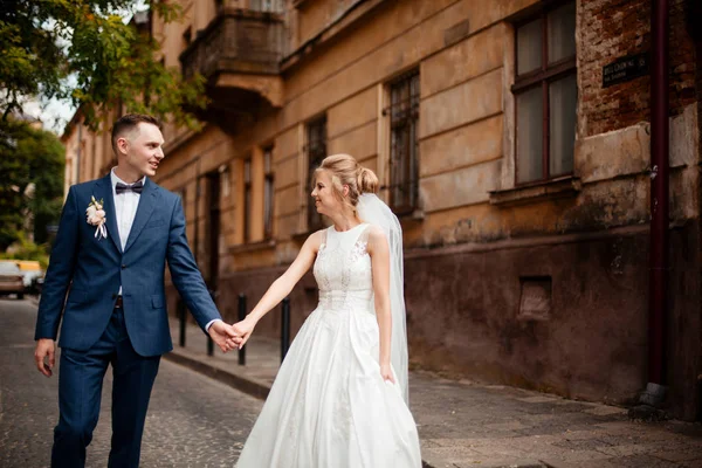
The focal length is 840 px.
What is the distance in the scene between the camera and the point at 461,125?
10.4 meters

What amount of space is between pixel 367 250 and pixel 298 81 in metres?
11.9

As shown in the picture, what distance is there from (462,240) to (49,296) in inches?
274

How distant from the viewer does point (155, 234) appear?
4.01 meters

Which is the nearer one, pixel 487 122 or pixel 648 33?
pixel 648 33

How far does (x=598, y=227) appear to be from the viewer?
805 centimetres

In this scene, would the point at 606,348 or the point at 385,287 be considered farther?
the point at 606,348

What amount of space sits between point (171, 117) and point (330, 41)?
11278mm

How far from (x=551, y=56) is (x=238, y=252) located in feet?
36.2

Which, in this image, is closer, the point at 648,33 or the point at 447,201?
the point at 648,33

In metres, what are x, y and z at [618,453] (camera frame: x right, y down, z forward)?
(1.84, 1.51, 5.78)

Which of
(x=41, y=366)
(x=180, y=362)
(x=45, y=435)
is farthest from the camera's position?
(x=180, y=362)

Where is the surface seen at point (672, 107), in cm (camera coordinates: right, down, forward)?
(281, -111, 733)

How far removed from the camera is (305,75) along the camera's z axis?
1553 centimetres

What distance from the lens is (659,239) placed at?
23.3ft

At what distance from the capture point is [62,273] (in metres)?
3.93

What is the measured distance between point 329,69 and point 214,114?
5.05 m

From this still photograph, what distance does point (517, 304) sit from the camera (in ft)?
30.2

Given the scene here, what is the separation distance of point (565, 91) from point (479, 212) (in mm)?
1825

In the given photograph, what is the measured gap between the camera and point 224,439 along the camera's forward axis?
688cm

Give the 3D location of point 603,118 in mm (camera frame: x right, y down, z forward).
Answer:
(2432, -1112, 8094)

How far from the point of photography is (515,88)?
958 centimetres

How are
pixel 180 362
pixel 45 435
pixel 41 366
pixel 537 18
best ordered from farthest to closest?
pixel 180 362, pixel 537 18, pixel 45 435, pixel 41 366
